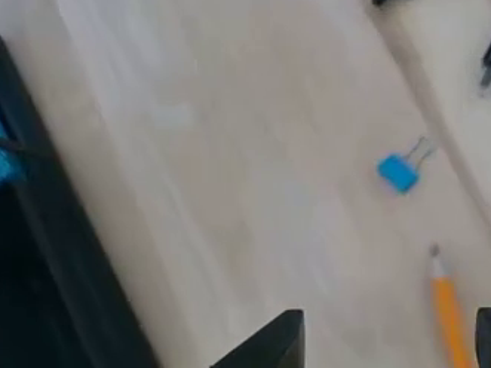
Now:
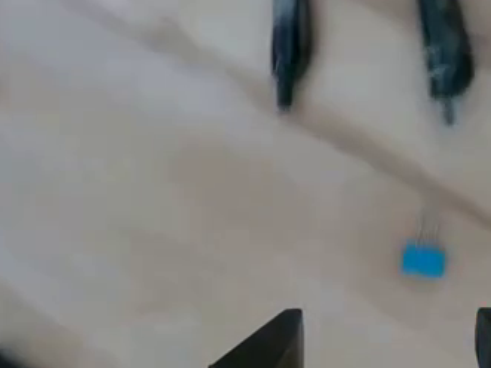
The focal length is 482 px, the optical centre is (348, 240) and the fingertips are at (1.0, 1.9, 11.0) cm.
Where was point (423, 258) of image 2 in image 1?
[399, 174]
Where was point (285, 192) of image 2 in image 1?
[332, 65]
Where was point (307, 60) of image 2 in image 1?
out of view
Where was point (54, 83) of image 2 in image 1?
out of view
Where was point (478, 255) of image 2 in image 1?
[439, 191]
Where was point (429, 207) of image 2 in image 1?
[428, 138]
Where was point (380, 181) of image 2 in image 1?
[406, 99]
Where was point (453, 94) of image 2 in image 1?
out of view
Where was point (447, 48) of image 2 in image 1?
out of view
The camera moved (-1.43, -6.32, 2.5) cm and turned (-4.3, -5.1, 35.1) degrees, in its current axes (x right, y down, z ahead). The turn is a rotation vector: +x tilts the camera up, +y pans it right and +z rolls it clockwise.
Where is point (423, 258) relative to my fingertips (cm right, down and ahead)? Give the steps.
Match in image 1: (399, 174)
Lens distortion: small
Corrected for the turn = (399, 174) rotated by (4.3, 5.1, -35.1) degrees = (382, 107)
Parallax in y = 107 − 258 = -151 px
Pixels from centre = 107 − 240 = -133 px
Depth = (focal length × move down − pixels from centre × move ahead) ÷ parallax = (482 × (-6.32) − (-133) × 2.5) ÷ (-151) = (-3046.24 − (-332.5)) ÷ (-151) = -2713.74 ÷ (-151) = 18.0 cm
Right of the camera = (x − centre x) × depth ÷ focal length = (423 − 348) × 18.0 ÷ 482 = 2.8 cm
Down from the camera = (y − centre y) × depth ÷ focal length = (258 − 240) × 18.0 ÷ 482 = 0.7 cm
From the fingertips = (right, down, depth) − fingertips = (2.8, 0.7, 18.0) − (1.0, 1.9, 11.0) = (1.8, -1.2, 7.0) cm
Between the fingers? no
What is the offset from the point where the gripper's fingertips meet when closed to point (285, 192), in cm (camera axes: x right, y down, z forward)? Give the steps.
Match in image 1: (332, 65)
Lens distortion: small
Corrected for the turn = (332, 65) rotated by (4.3, 5.1, -35.1) degrees = (262, 56)
Parallax in y = 56 − 192 = -136 px
Pixels from centre = 56 − 240 = -184 px
Depth = (focal length × move down − pixels from centre × move ahead) ÷ parallax = (482 × (-6.32) − (-184) × 2.5) ÷ (-136) = (-3046.24 − (-460)) ÷ (-136) = -2586.24 ÷ (-136) = 19.0 cm
Right of the camera = (x − centre x) × depth ÷ focal length = (285 − 348) × 19.0 ÷ 482 = -2.5 cm
Down from the camera = (y − centre y) × depth ÷ focal length = (192 − 240) × 19.0 ÷ 482 = -1.9 cm
From the fingertips = (right, down, depth) − fingertips = (-2.5, -1.9, 19.0) − (1.0, 1.9, 11.0) = (-3.5, -3.8, 8.0) cm
Between the fingers? no
